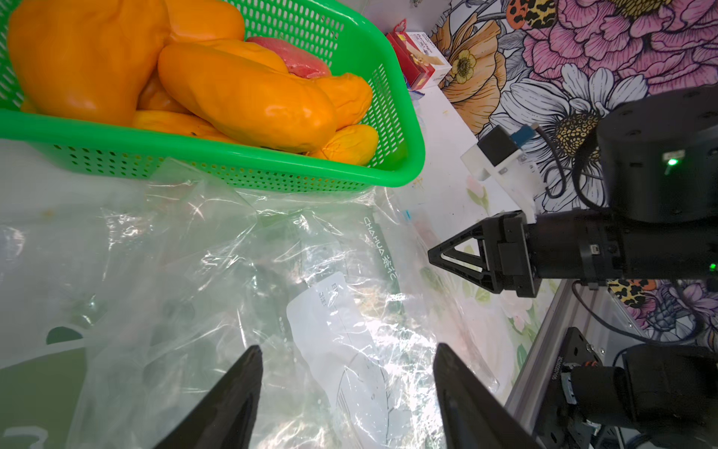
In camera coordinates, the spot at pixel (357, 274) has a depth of 290mm.
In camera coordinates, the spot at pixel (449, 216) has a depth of 415mm.
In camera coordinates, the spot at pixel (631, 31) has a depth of 411mm.
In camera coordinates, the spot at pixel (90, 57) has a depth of 165mm.
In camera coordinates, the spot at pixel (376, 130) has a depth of 347mm.
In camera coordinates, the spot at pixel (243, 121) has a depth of 210mm.
